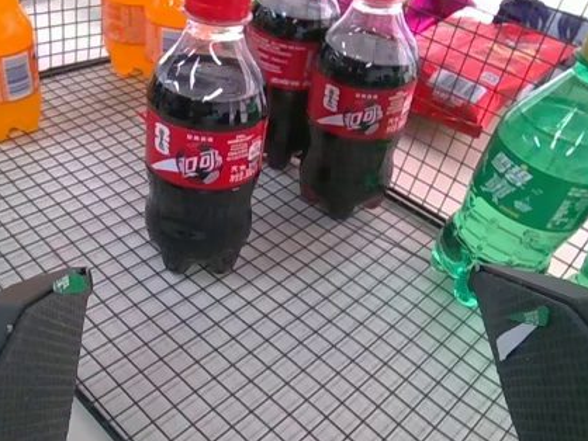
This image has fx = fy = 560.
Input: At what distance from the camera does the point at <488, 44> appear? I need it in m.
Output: 0.537
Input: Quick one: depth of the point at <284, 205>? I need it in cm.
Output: 39.3
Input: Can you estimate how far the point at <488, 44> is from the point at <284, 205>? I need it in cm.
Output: 27.8
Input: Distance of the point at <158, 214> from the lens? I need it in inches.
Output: 11.4
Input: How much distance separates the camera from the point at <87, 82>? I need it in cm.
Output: 48.2
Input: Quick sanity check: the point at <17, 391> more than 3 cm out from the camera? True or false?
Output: True
